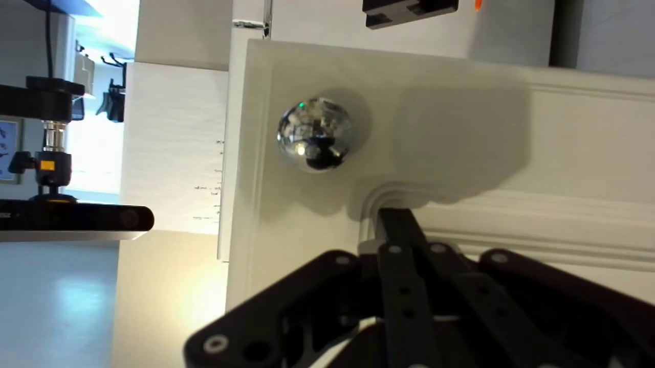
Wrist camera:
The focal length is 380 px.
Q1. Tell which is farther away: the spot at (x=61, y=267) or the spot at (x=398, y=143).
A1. the spot at (x=61, y=267)

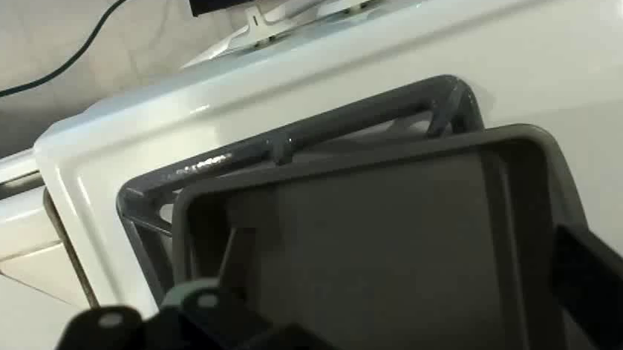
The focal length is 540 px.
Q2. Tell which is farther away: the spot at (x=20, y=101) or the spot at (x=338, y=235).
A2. the spot at (x=20, y=101)

